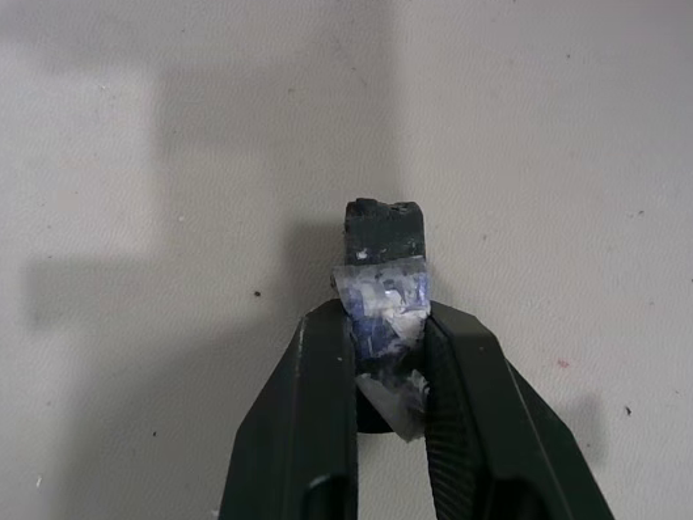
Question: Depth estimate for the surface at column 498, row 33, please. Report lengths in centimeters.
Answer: About 11.7 cm.

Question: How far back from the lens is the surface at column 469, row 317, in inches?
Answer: About 3.4 in.

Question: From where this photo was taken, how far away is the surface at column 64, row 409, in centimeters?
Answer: About 9.9 cm.

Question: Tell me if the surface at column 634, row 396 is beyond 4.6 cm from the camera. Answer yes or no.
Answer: Yes.

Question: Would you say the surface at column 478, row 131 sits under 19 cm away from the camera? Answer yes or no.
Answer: Yes.

